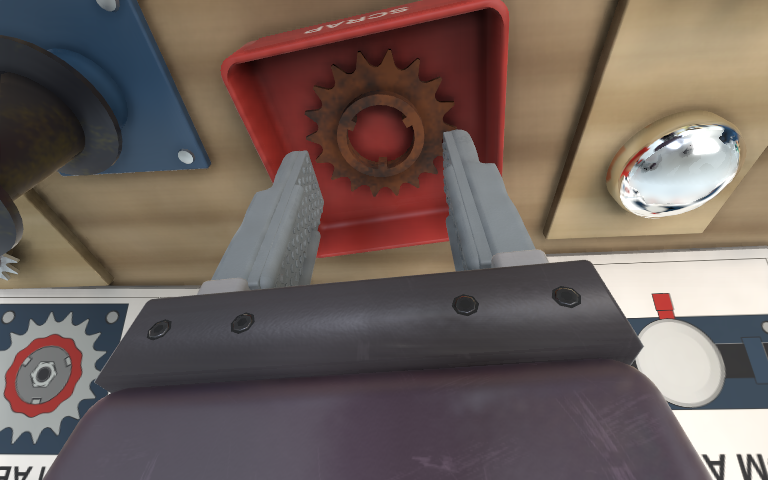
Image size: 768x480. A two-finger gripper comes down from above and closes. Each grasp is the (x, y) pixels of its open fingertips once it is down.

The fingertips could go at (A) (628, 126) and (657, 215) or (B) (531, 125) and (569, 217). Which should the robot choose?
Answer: A

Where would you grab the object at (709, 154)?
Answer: [[599, 213], [754, 99]]

